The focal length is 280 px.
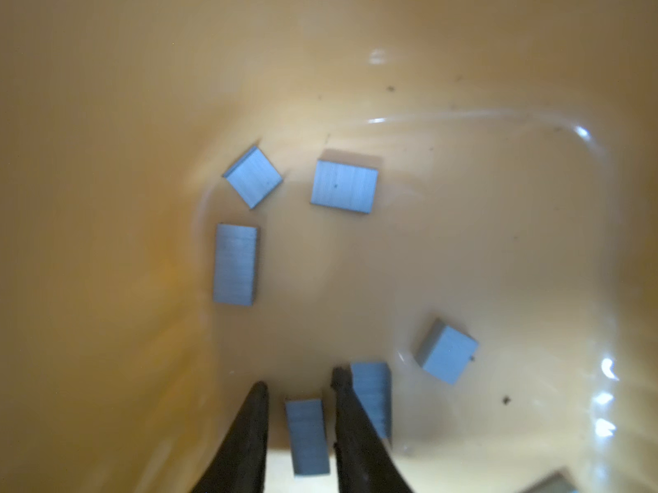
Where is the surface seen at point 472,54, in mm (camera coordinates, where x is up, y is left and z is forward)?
(54, -43, 87)

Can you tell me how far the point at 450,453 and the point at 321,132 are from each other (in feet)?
0.370

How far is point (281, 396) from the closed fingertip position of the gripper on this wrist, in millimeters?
6

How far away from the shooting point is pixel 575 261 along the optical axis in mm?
97

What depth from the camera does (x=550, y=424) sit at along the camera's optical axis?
0.106m

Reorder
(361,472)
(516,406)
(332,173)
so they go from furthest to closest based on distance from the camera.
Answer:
(516,406) → (332,173) → (361,472)

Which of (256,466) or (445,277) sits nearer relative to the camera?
(256,466)

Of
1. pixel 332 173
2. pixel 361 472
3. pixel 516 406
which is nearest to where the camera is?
pixel 361 472

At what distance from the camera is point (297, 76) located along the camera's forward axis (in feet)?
0.269

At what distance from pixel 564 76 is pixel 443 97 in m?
0.036

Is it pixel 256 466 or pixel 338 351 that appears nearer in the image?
pixel 256 466

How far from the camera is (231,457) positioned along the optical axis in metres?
0.062

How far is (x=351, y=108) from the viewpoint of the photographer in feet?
0.278

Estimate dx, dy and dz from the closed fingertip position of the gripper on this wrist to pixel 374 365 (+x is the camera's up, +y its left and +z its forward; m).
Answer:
(0.011, -0.026, 0.001)

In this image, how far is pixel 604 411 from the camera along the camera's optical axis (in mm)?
106

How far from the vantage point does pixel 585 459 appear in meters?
0.109

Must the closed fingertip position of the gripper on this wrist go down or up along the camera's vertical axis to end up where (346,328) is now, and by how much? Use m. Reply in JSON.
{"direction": "up", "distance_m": 0.023}

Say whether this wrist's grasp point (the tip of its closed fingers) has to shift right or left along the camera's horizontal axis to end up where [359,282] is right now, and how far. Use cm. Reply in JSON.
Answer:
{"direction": "right", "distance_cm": 2.0}

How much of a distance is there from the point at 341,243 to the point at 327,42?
56mm

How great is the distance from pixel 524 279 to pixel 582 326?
1.00 inches

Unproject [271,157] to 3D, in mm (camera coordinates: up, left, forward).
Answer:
(26, 19, 85)

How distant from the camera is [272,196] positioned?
8.7 cm

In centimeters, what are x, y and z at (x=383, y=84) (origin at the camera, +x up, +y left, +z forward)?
(4.6, -1.6, 8.5)

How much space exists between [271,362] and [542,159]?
0.345 ft

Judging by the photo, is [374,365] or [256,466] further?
[374,365]

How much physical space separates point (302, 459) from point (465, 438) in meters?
0.058

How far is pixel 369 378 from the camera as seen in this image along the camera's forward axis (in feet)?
0.314
